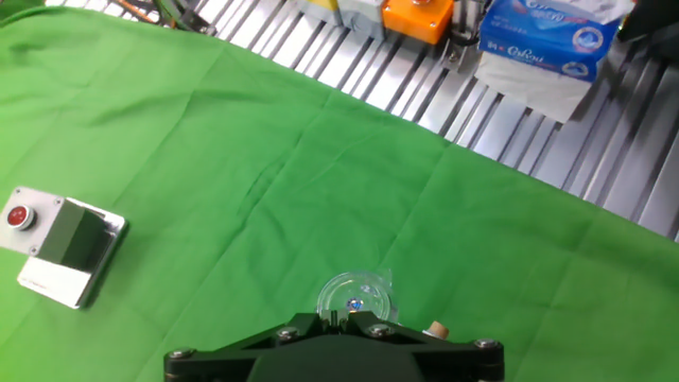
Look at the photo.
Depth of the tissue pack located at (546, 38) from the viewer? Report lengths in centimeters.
53.8cm

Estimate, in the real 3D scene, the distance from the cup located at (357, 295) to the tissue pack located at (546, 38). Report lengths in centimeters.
36.2cm

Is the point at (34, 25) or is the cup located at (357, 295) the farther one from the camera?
the point at (34, 25)

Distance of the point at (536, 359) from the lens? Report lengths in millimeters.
504mm

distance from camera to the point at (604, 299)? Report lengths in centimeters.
51.1cm

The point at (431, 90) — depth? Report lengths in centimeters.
64.1cm

